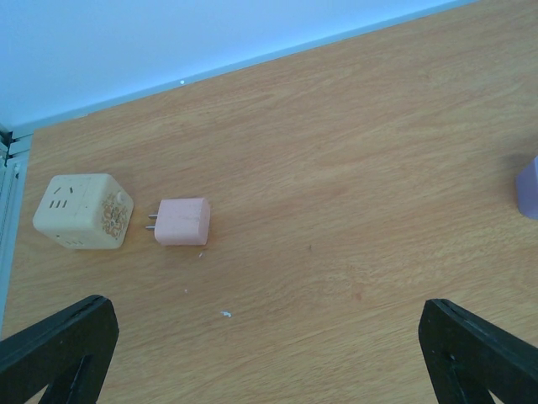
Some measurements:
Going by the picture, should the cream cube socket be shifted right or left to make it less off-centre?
right

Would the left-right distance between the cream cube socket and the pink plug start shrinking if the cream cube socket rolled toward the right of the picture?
yes

